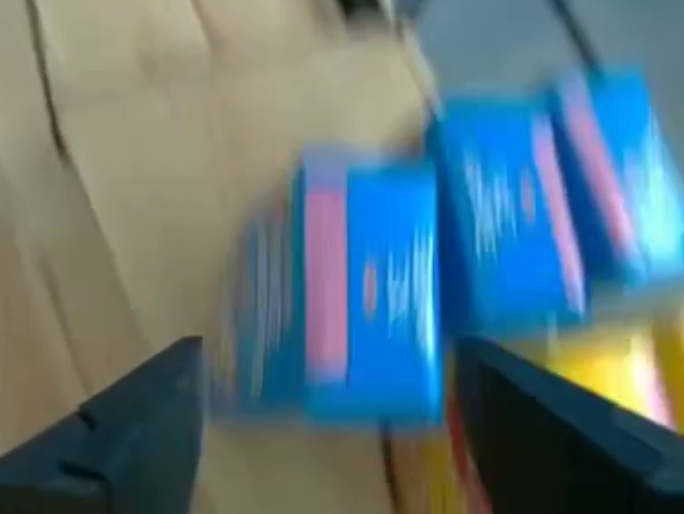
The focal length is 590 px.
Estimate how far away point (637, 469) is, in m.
0.060
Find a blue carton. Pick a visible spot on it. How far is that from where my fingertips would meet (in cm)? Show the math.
Where the fingertips would meet: pixel (344, 360), depth: about 10.9 cm
Blue carton: pixel (511, 256), depth: about 17.3 cm
Forward = object depth - fingertip depth = 17.3 - 10.9 = 6.4 cm
Right of the fingertips: about 5.6 cm
Down from the fingertips: about -2.0 cm
Total distance = sqrt(forward^2 + right^2 + down^2) = sqrt(6.4^2 + 5.6^2 + (-2.0)^2) = 8.7 cm
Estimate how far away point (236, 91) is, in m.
0.307
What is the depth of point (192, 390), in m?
0.087
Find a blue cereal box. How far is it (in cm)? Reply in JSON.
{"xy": [330, 333], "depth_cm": 15.2}
